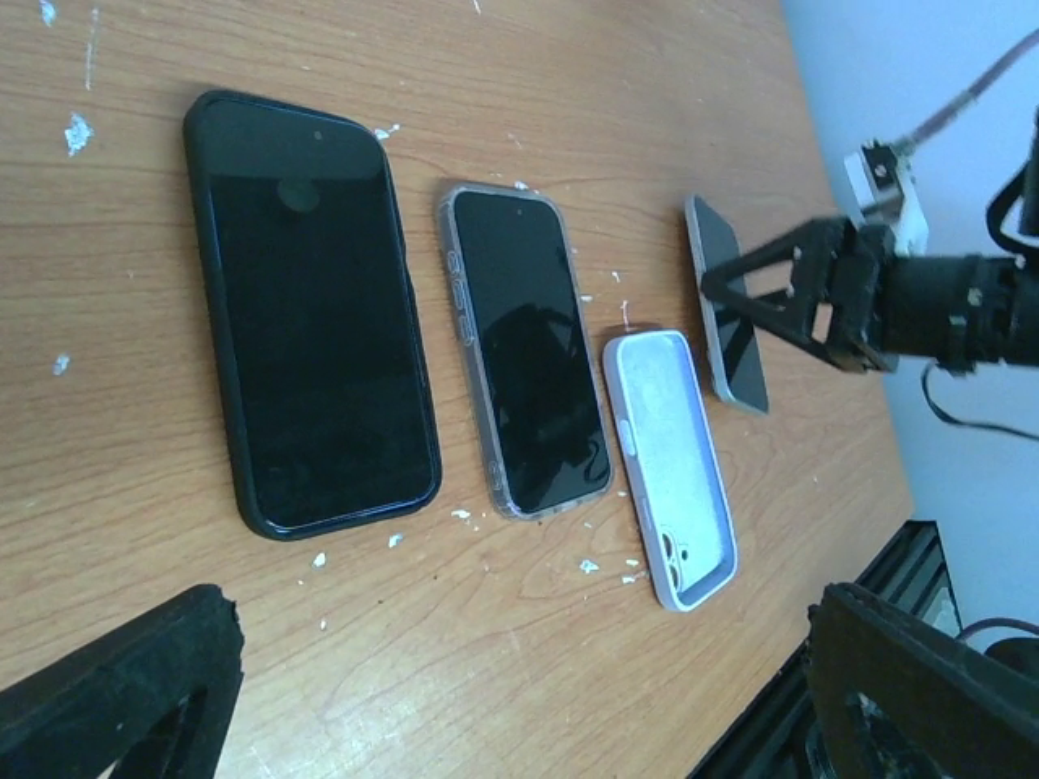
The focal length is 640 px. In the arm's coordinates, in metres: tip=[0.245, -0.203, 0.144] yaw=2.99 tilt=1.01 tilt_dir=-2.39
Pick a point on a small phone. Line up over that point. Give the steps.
Small phone: at (734, 356)
Going straight down, the gripper lands at: (206, 603)
Gap right in the image ≈ 0.294 m
Gap up in the image ≈ 0.145 m
Image right, in the arm's axes = (cos(yaw), sin(yaw)) = (cos(2.99), sin(2.99)) = (-0.989, 0.151)
Image up, in the arm's axes = (-sin(yaw), cos(yaw)) = (-0.151, -0.989)
Move = gap right × image right + gap up × image up = 0.294 × (-0.989, 0.151) + 0.145 × (-0.151, -0.989) = (-0.313, -0.099) m
Goal = tip + move = (0.245, -0.203) + (-0.313, -0.099) = (-0.068, -0.302) m
Distance to move = √((-0.313)² + (-0.099)²) = 0.328 m
Lined up to begin with (within 0.02 m)? 0.328 ≥ 0.02, so no
